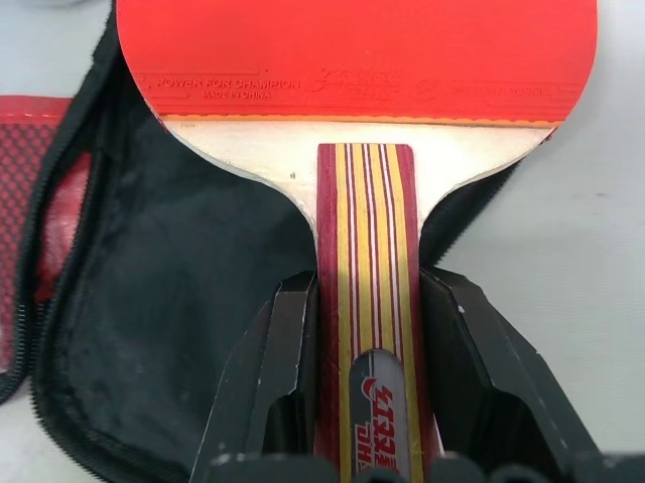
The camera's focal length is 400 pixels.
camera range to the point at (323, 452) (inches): 3.0
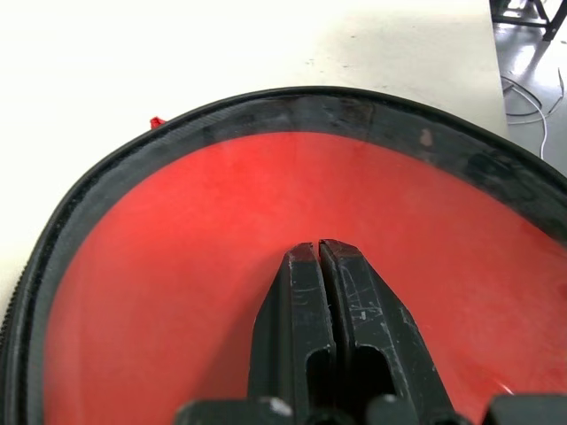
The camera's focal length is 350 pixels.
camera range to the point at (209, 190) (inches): 4.7
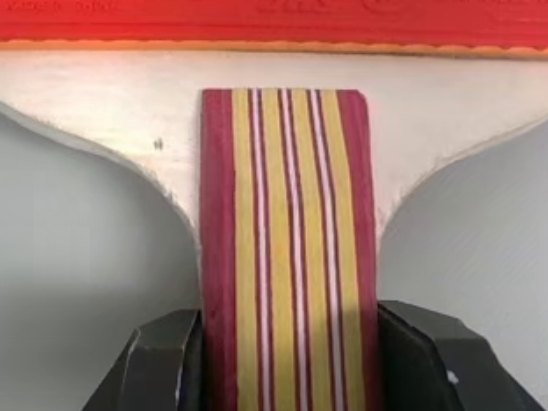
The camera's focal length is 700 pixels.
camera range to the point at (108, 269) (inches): 4.4
